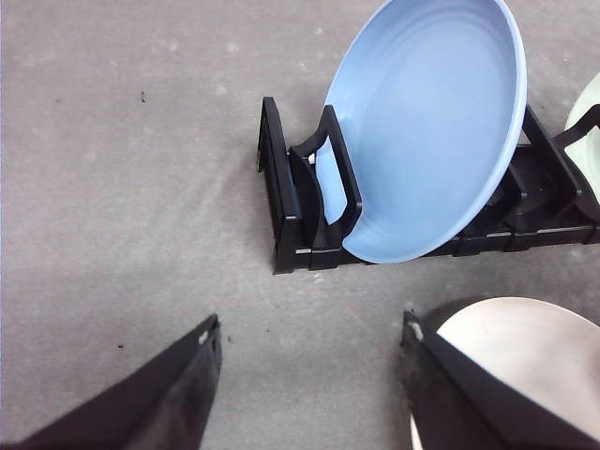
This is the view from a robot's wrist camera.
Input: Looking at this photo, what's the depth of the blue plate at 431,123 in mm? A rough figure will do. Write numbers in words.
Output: Three hundred nine millimetres.
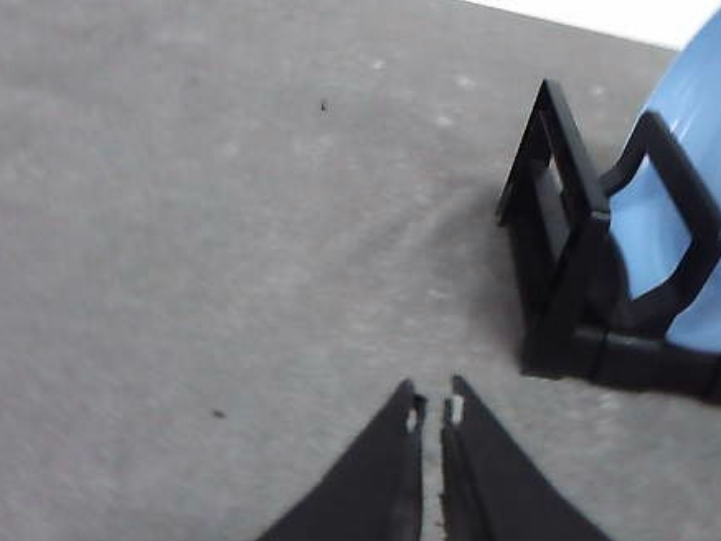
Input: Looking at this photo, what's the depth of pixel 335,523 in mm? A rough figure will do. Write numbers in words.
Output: Eighty-four millimetres.
